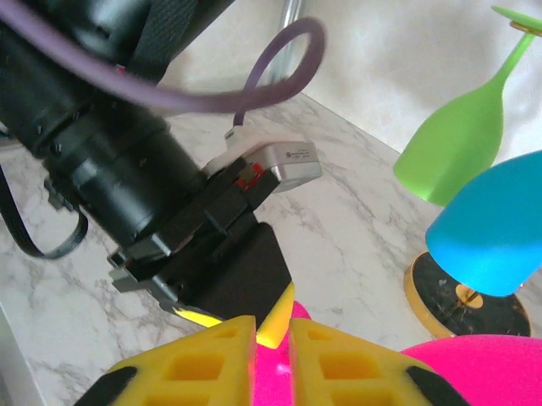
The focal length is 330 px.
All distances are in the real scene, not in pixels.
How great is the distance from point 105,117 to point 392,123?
2.198 ft

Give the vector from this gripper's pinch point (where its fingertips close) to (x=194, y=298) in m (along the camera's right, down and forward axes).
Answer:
(-0.035, 0.006, 0.056)

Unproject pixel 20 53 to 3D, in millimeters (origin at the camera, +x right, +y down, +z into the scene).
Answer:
(-97, -59, 128)

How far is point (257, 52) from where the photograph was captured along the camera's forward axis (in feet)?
2.606

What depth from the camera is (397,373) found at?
0.204 feet

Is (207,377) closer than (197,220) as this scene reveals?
Yes

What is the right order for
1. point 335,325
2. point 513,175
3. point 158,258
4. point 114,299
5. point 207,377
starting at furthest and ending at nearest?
point 335,325 > point 114,299 > point 513,175 > point 158,258 > point 207,377

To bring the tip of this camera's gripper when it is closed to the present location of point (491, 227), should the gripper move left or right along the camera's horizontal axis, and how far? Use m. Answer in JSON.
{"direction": "right", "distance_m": 0.161}

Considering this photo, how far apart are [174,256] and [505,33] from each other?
2.052 ft

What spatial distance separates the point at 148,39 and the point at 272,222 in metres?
0.371

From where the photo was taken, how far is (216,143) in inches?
23.60

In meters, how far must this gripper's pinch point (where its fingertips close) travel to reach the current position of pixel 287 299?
0.086

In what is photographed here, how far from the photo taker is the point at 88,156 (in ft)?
0.452

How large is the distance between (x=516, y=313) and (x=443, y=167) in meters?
0.249

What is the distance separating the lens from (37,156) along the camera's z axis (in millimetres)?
142

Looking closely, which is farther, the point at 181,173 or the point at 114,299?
the point at 114,299

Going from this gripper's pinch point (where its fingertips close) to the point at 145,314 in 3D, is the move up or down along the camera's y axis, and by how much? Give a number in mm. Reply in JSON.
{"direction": "down", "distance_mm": 75}

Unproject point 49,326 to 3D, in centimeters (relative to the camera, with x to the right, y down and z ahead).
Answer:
(-20.9, 11.4, 31.2)

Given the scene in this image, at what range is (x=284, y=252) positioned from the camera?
0.442 metres

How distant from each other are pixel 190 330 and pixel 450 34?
2.047 ft

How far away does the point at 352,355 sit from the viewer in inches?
2.79

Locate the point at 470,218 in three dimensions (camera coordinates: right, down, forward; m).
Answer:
(0.153, 0.010, 0.253)

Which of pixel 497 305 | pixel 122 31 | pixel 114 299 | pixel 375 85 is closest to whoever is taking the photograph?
pixel 122 31

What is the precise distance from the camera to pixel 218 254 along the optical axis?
0.163 meters

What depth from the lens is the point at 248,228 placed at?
17.6 cm

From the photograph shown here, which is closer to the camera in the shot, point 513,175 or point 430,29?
point 513,175

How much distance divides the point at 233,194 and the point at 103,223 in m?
0.061
